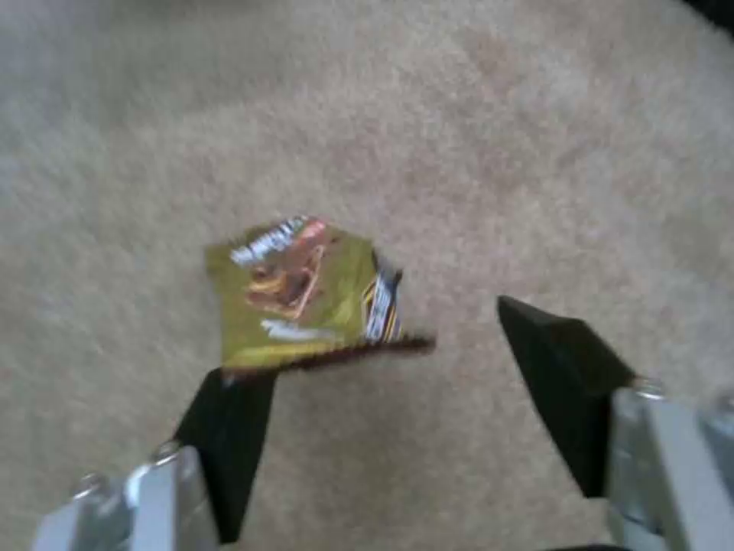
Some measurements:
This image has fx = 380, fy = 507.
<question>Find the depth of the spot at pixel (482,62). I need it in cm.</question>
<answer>41.0 cm</answer>
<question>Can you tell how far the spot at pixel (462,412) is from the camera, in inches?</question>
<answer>8.8 in</answer>
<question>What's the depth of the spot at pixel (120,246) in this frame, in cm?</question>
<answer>24.5 cm</answer>
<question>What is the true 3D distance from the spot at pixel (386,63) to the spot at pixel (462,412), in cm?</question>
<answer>27.7 cm</answer>
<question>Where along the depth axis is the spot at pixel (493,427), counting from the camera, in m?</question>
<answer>0.222 m</answer>
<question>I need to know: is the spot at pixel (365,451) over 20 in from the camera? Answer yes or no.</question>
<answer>no</answer>
